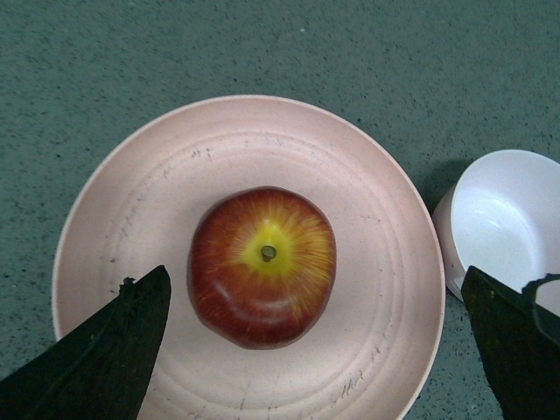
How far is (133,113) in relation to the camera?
247mm

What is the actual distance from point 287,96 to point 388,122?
0.279ft

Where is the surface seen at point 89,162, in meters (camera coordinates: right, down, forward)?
(-0.126, -0.035, 0.231)

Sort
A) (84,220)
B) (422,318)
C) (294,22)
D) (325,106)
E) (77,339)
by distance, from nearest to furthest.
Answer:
(77,339), (84,220), (422,318), (325,106), (294,22)

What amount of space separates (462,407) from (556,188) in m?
0.165

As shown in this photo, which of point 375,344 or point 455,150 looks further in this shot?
point 455,150

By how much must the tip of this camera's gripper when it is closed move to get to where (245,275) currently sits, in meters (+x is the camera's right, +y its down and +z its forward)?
(-0.025, 0.007, 0.047)

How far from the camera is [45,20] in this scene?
0.262 metres

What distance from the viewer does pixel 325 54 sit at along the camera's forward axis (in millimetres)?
296

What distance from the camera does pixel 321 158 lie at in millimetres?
246

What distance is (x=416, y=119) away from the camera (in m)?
0.291

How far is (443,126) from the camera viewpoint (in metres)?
0.294

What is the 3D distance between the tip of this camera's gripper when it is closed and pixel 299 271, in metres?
0.050

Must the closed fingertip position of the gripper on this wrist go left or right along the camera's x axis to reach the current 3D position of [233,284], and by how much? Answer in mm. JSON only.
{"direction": "left", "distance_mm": 30}

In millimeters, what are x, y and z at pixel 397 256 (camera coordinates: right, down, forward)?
(80, 28, 235)

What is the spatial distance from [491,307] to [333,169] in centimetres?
16.9

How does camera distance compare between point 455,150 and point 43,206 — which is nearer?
point 43,206

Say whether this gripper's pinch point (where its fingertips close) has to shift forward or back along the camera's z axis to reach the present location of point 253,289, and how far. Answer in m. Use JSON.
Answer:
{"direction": "forward", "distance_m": 0.045}

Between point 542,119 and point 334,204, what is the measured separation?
231 mm

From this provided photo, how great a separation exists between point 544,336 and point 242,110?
7.99 inches

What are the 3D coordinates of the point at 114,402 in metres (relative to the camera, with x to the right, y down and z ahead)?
(-0.036, 0.040, 0.074)

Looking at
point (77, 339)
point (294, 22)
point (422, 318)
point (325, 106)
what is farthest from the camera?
point (294, 22)

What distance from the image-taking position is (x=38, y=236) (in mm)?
212

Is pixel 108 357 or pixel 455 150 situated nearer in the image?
pixel 108 357

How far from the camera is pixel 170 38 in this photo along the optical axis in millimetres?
273

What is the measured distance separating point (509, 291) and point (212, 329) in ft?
0.387

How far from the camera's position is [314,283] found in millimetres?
152
